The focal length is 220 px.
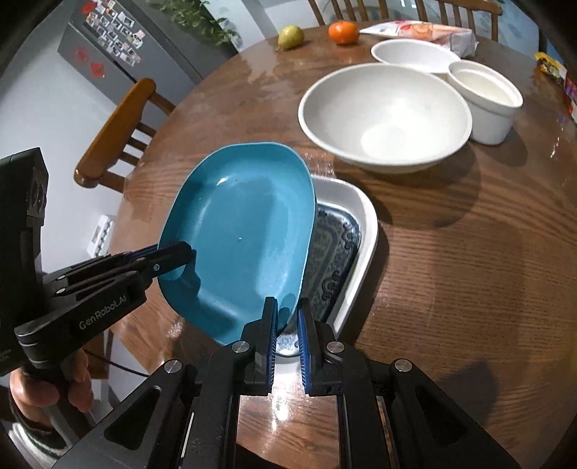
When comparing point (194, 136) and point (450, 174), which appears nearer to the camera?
point (450, 174)

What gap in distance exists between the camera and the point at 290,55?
0.338m

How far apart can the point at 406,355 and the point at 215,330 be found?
13.0 cm

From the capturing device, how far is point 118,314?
0.271ft

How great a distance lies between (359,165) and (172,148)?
36.8cm

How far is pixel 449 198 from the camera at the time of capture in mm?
144

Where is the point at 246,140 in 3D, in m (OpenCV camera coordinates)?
(-0.052, -0.139, 0.264)

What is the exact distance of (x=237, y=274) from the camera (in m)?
0.150

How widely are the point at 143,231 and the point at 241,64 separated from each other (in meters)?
0.471

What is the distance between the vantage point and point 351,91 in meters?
0.175

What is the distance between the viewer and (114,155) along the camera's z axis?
1.386 feet

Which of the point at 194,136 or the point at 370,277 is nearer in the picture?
the point at 370,277

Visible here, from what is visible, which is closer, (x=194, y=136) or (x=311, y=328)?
(x=311, y=328)

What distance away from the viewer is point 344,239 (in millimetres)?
158

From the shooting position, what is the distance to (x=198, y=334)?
19.1 centimetres

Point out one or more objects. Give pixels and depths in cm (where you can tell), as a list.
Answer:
- blue plate [241, 231]: 15.8 cm
- white cup [484, 99]
- smaller white bowl [414, 54]
- large white bowl [386, 115]: 18.1 cm

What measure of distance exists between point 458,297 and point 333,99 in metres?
0.201

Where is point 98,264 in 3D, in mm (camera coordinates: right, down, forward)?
(-152, 15, 131)
